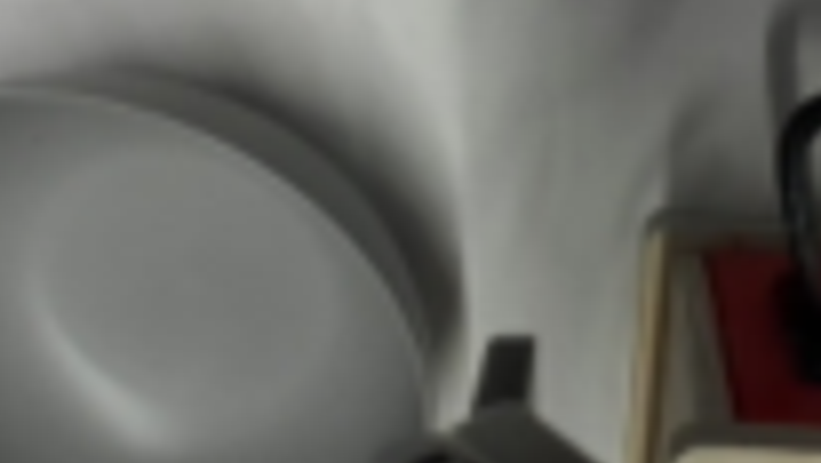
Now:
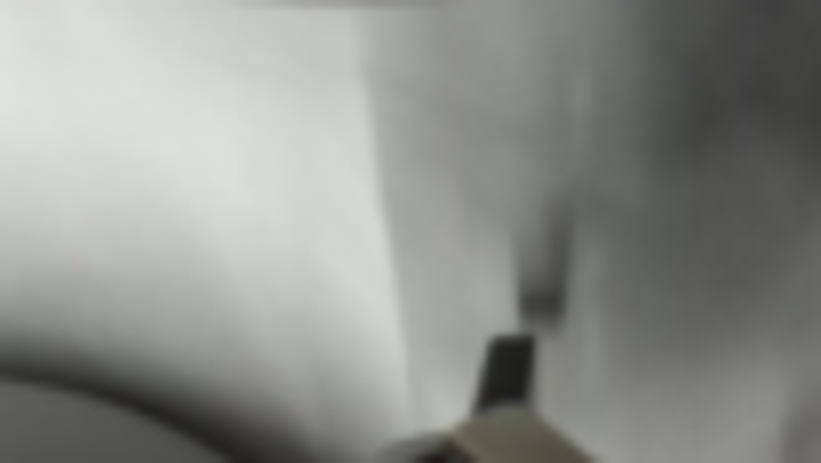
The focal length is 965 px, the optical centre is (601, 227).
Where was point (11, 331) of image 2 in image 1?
[153, 68]
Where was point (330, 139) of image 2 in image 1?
out of view
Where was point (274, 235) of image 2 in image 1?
out of view
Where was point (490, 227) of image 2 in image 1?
out of view
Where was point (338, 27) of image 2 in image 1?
out of view
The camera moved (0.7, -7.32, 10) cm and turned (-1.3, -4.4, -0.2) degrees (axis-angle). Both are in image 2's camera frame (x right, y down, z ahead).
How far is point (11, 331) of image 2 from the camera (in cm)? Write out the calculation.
Match in image 1: (153, 68)
Lens distortion: small
Without the rotation = (153, 68) rotated by (1.3, 4.4, 0.2) degrees = (239, 49)
Disparity in y = 49 - 331 = -282 px
Pixels from centre = 49 - 227 = -178 px
Depth = (focal length · move down - pixels from centre · move ahead) / disparity = (965 · (-7.32) - (-178) · 10) / (-282) = (-7063.8 - (-1780)) / (-282) = -5283.8 / (-282) = 18.7 cm
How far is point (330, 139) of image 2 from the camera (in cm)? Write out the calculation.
Match in image 1: out of view, so can't triangulate
Depth ≈ 16.3 cm
